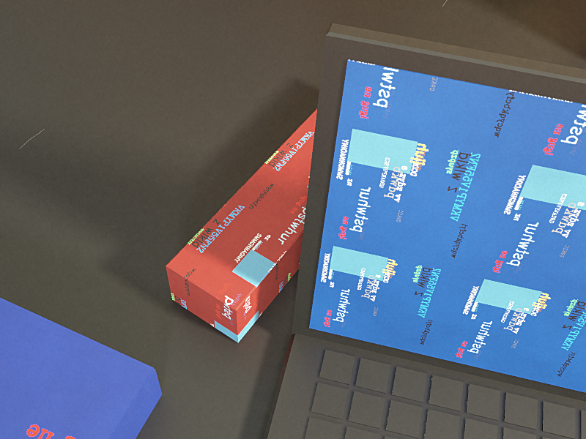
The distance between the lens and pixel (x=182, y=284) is 14.8 inches.
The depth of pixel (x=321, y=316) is 14.2 inches.
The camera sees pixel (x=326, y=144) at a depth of 11.0 inches.
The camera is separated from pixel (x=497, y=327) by 13.2 inches.
